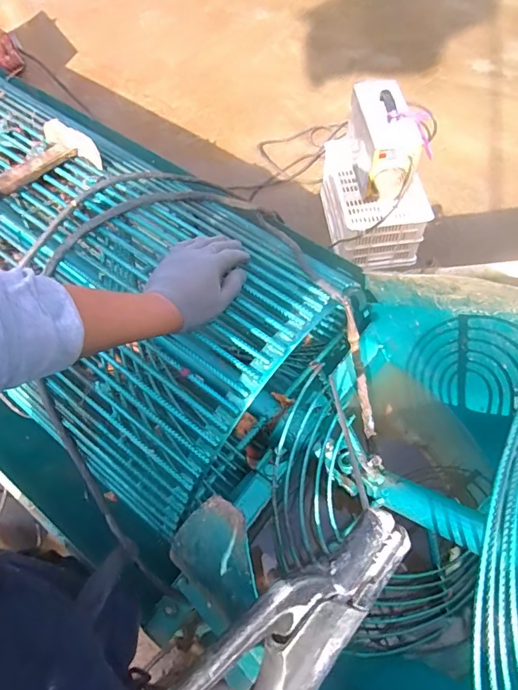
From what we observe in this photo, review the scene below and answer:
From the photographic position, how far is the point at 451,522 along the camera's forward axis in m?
0.58

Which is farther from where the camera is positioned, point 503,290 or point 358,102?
point 358,102

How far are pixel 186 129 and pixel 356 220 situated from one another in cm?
115.6

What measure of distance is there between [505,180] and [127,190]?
6.353 feet

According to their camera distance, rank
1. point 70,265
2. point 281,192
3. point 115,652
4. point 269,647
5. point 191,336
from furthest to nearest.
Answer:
point 281,192
point 70,265
point 191,336
point 115,652
point 269,647

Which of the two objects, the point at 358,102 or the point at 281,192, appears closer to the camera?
the point at 358,102

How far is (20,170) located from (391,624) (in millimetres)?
897

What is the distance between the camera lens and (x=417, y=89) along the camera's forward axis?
2.42m

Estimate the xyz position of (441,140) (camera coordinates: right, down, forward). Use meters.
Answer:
(0.905, -1.014, 2.223)

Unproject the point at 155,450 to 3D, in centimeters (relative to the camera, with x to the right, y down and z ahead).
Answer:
(-13.2, 13.4, 57.0)

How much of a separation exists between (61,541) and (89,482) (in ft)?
0.53

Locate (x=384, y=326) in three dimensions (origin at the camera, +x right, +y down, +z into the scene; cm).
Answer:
(23.7, -3.5, 84.8)

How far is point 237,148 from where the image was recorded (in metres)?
2.21

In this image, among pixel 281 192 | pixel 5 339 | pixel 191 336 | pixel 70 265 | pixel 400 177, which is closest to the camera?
pixel 5 339

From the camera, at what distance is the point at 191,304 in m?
0.53

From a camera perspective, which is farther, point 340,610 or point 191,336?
point 191,336

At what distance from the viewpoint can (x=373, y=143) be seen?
145.6 centimetres

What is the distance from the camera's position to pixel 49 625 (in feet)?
1.04

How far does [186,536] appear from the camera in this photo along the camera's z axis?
0.54 m

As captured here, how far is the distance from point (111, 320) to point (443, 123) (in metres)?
2.43

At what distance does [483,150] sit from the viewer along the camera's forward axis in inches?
85.06

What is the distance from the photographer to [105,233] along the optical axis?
62.3 centimetres

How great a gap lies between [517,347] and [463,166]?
1786 mm
